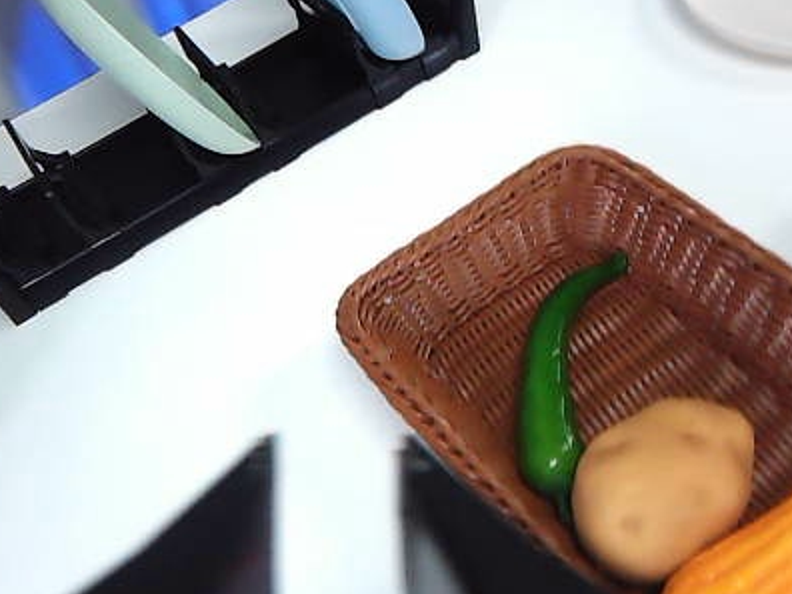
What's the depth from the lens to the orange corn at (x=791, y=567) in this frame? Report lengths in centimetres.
That's 36.8cm.
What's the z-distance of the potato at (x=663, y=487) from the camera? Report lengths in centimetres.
The camera is 39.2cm from the potato at (x=663, y=487).
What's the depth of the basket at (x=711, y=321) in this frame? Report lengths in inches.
Depth: 19.3in.
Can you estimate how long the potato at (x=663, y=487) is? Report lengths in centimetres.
9.5cm or so.
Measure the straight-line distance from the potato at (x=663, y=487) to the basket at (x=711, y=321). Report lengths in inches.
About 5.3in apart.
